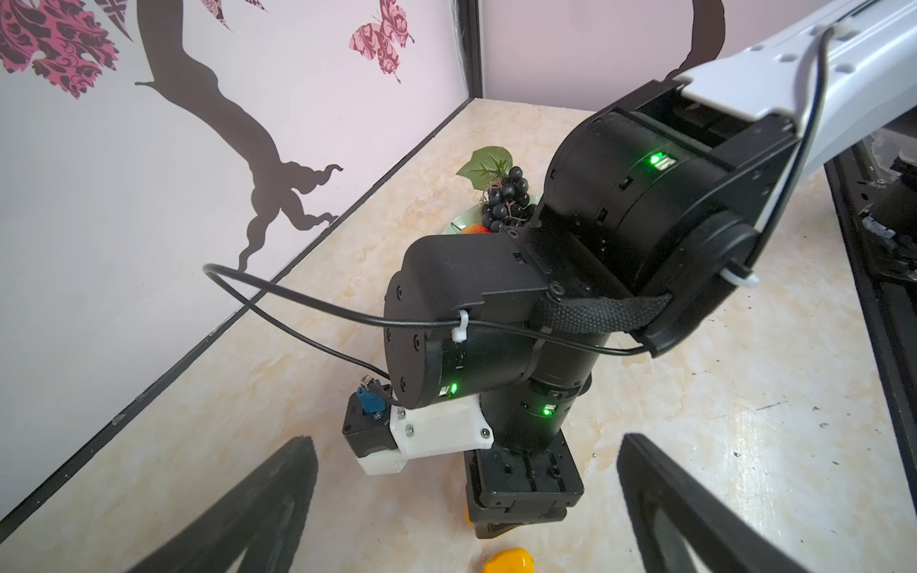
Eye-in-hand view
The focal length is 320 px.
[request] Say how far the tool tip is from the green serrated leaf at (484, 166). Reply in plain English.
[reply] Right now, the green serrated leaf at (484, 166) is 394 millimetres from the gripper tips.
